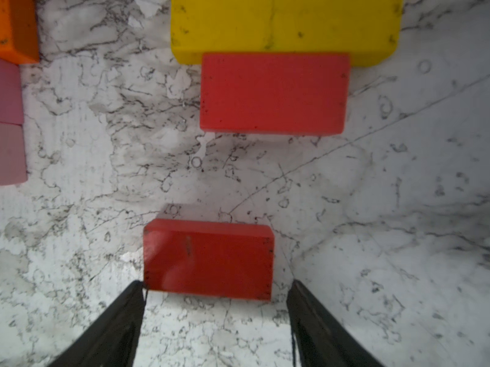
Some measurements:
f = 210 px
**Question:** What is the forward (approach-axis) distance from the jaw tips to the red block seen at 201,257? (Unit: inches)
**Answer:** 0.3in

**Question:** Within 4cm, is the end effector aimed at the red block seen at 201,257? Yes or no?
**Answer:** Yes

